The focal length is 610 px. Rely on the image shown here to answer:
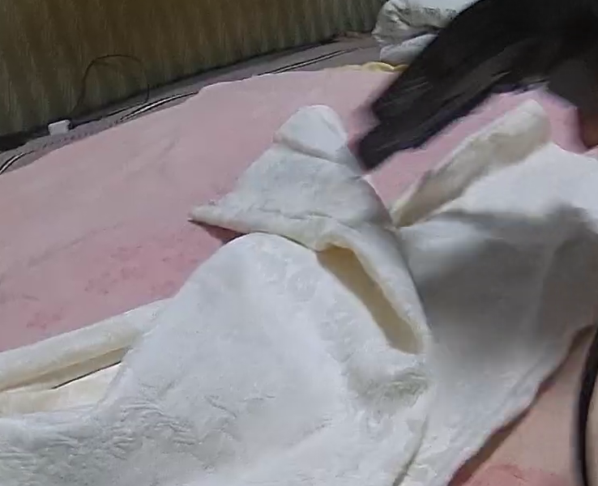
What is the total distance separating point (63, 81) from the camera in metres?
1.555

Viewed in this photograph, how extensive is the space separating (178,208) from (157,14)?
1467 mm

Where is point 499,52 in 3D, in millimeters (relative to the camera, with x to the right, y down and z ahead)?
(76, -73, 210)

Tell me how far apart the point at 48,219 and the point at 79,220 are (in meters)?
0.050

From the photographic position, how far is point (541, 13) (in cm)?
19.5

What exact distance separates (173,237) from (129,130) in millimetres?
490

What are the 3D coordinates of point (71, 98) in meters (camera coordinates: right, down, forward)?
(-0.614, -0.427, 1.581)

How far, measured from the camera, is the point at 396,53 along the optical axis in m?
1.162

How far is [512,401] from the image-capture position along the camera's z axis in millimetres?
178

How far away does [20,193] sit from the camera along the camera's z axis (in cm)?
64.4

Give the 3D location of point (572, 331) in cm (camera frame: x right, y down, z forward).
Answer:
(10.3, 2.8, 20.8)

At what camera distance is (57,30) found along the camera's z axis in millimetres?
1525

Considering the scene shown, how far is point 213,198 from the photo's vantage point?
452mm

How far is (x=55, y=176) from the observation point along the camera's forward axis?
0.680 metres

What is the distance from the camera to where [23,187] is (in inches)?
26.56
